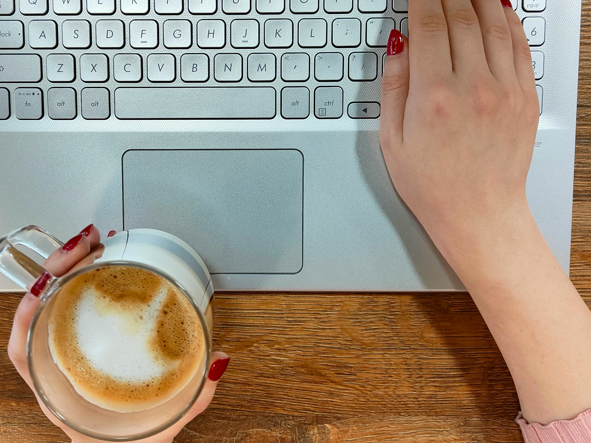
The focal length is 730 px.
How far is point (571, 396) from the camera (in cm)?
41.2
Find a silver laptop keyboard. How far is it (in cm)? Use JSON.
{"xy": [217, 18], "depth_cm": 40.5}
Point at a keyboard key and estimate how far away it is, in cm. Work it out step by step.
Location: (196, 102)
Endpoints: (114, 102), (275, 100)
Apparent size = √((275 − 114)² + (102 − 100)²) = 161 px
Real size ≈ 9.0 cm
Depth = focal length × real size ÷ apparent size = 730 × 9.0 ÷ 161 = 40.8 cm
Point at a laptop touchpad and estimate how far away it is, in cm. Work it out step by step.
Location: (222, 204)
Endpoints: (125, 176), (302, 227)
Apparent size = √((302 − 125)² + (227 − 176)²) = 184 px
Real size ≈ 10.5 cm
Depth = focal length × real size ÷ apparent size = 730 × 10.5 ÷ 184 = 41.7 cm
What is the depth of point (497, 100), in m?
0.398
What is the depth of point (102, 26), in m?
0.405
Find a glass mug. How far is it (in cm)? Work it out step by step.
Location: (115, 253)
Endpoints: (39, 228), (142, 438)
Apparent size = √((142 − 39)² + (438 − 228)²) = 234 px
Real size ≈ 11.3 cm
Depth = focal length × real size ÷ apparent size = 730 × 11.3 ÷ 234 = 35.3 cm
